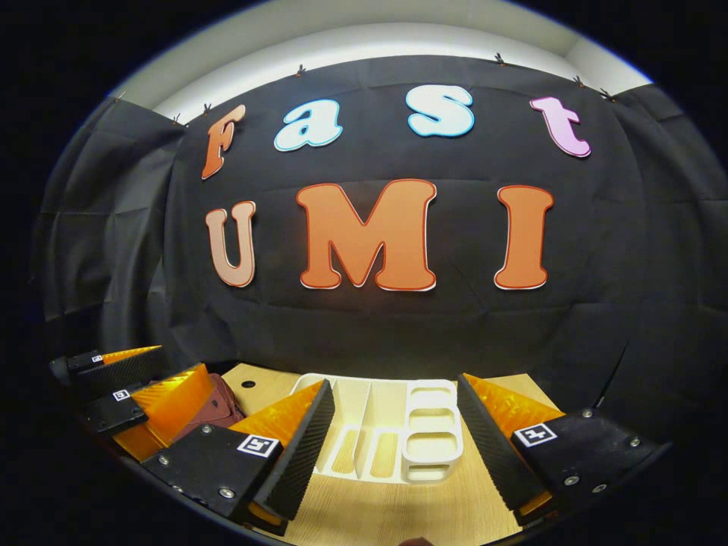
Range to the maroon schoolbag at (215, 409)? ~437 mm.
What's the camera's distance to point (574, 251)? ~474 mm.
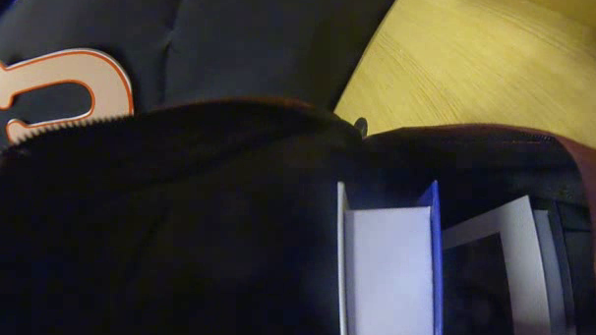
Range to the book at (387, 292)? ~91 mm.
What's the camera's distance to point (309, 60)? ~495 mm.
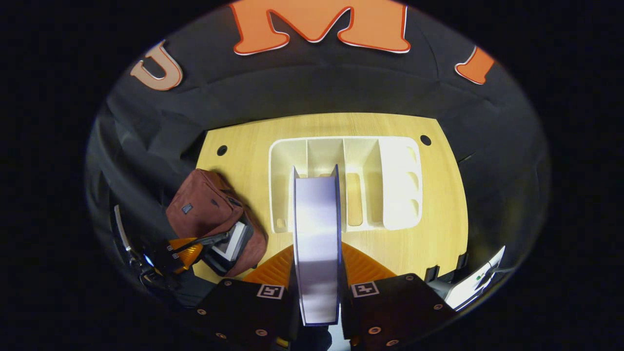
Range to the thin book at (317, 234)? ~101 mm.
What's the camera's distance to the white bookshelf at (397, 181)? ~299 mm.
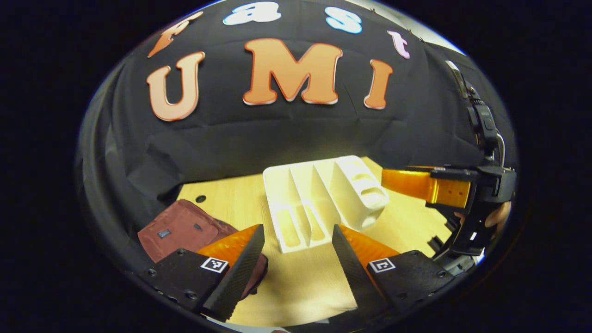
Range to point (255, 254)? ~106 mm.
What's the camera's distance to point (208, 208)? ~536 mm.
